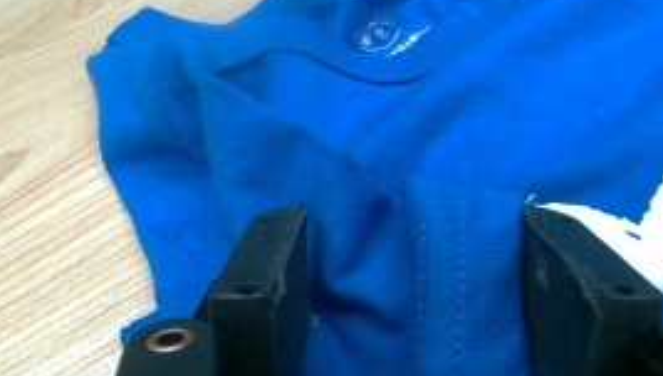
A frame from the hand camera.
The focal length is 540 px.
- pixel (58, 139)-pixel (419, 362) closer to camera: Pixel (419, 362).
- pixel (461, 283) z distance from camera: 9.3cm.
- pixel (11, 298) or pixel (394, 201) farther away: Pixel (11, 298).
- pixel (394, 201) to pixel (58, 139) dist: 10.7cm.
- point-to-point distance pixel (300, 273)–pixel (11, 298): 8.2cm.
